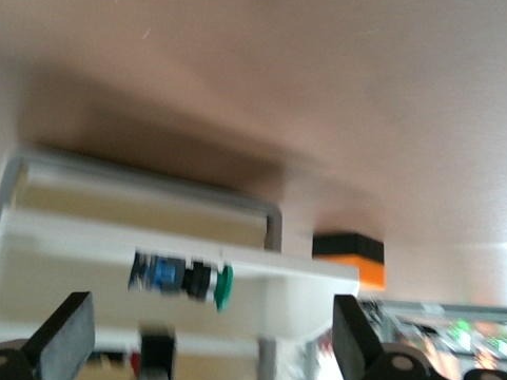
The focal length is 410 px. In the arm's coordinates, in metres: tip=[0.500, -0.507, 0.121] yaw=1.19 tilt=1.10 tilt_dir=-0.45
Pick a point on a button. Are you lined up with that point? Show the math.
Button: pixel (182, 279)
Going straight down, the gripper lands at: (247, 54)
Offset right in the image ≈ -0.043 m
Offset up in the image ≈ -0.188 m
Image right, in the arm's axes = (cos(yaw), sin(yaw)) = (cos(1.19), sin(1.19)) = (0.372, 0.928)
Image up, in the arm's axes = (-sin(yaw), cos(yaw)) = (-0.928, 0.372)
Move = offset right × image right + offset up × image up = -0.043 × (0.372, 0.928) + (-0.188) × (-0.928, 0.372) = (0.158, -0.110) m
Target = tip + move = (0.500, -0.507) + (0.158, -0.110) = (0.658, -0.617) m
Length of the move = √(0.158² + (-0.110)²) = 0.193 m
Lined up (within 0.02 m)? 0.193 ≥ 0.02, so no
